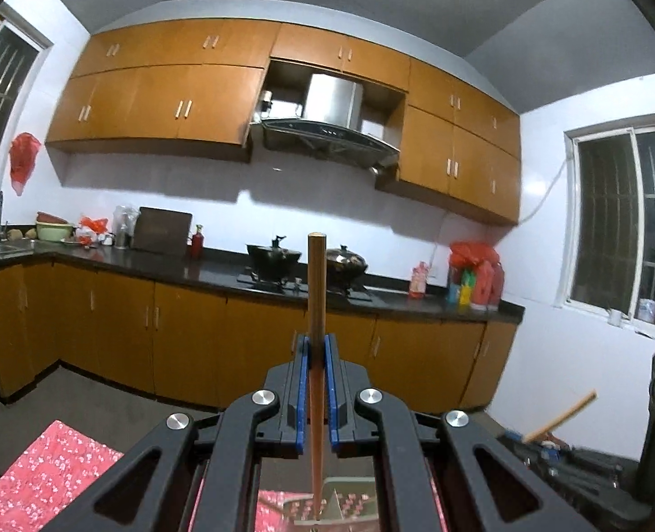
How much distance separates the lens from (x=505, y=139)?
5.635 feet

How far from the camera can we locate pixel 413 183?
160.0cm

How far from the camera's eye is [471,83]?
5.365 feet

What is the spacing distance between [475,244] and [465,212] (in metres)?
0.28

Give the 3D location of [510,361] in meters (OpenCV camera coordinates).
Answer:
(1.371, 0.693, 1.652)

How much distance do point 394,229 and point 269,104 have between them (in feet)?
4.17

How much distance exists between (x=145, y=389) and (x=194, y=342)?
48.2cm

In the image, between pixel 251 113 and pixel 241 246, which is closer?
pixel 251 113

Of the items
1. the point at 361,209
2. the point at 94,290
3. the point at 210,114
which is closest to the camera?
the point at 94,290

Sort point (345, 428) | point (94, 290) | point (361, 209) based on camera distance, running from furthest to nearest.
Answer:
point (361, 209), point (94, 290), point (345, 428)

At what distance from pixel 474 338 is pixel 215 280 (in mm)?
1582

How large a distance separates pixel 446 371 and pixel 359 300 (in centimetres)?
76.5

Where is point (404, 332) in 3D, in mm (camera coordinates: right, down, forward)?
(426, 362, 1462)

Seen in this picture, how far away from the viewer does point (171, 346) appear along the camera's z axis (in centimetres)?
121.4

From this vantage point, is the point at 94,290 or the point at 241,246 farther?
the point at 241,246

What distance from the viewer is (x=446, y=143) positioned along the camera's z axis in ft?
5.29

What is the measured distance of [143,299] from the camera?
3.803 feet

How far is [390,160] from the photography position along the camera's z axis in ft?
5.32

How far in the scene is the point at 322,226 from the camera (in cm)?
188.4

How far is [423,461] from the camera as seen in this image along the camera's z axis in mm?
48

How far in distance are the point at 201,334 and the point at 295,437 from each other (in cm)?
135.9

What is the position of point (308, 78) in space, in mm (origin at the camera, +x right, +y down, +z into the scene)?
(-116, -1251, 1544)

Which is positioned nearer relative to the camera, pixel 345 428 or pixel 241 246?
pixel 345 428
